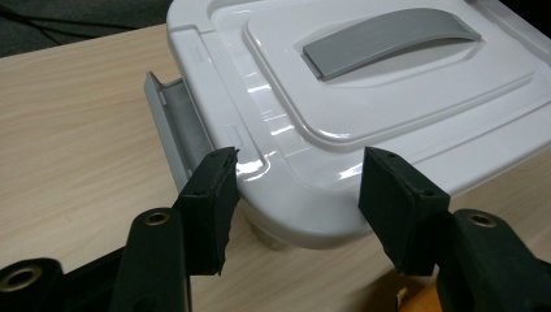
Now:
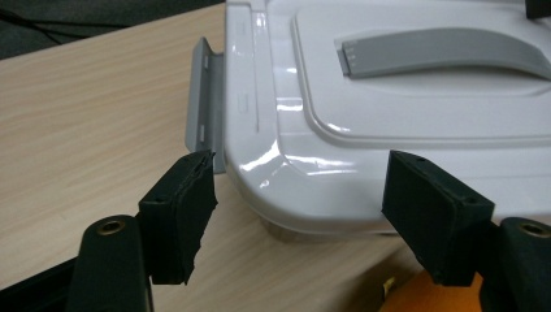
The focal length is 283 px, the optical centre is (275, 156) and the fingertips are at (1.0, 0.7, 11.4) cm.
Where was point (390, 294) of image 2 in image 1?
[403, 304]
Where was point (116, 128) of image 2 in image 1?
[123, 129]
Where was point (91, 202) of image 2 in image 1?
[98, 204]
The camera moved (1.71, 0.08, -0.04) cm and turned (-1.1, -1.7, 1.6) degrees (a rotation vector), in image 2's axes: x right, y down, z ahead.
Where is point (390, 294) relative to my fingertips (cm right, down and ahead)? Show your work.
Match in image 1: (403, 304)
Lens distortion: small
With the camera's turn undone = (403, 304) rotated by (1.1, 1.7, -1.6) degrees = (416, 295)
Disparity in x = 416 - 390 = 26 px
Pixels from centre = 416 - 275 = 141 px
Depth = (focal length * move right - pixels from centre * move ahead) / disparity = (283 * 1.71 - 141 * (-0.04)) / 26 = (483.93 - (-5.64)) / 26 = 489.57 / 26 = 18.8 cm
Right of the camera = (x - centre x) * depth / focal length = (390 - 275) * 18.8 / 283 = 7.6 cm
Down from the camera = (y - centre y) * depth / focal length = (294 - 156) * 18.8 / 283 = 9.2 cm
From the fingertips = (right, down, depth) - fingertips = (7.6, 9.2, 18.8) - (1.0, 0.7, 11.4) = (6.6, 8.5, 7.4) cm
Would the fingertips close on that exact spot? no
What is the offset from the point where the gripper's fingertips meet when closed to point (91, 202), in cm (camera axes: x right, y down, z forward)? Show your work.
Match in image 1: (98, 204)
Lens distortion: small
With the camera's turn undone = (98, 204) rotated by (1.1, 1.7, -1.6) degrees = (111, 202)
Disparity in x = 111 - 91 = 20 px
Pixels from centre = 111 - 275 = -164 px
Depth = (focal length * move right - pixels from centre * move ahead) / disparity = (283 * 1.71 - (-164) * (-0.04)) / 20 = (483.93 - 6.56) / 20 = 477.37 / 20 = 23.9 cm
Right of the camera ≈ -15.7 cm
Down from the camera ≈ 3.9 cm
From the fingertips = (right, down, depth) - fingertips = (-15.7, 3.9, 23.9) - (1.0, 0.7, 11.4) = (-16.7, 3.2, 12.5) cm
Would the fingertips close on that exact spot? no
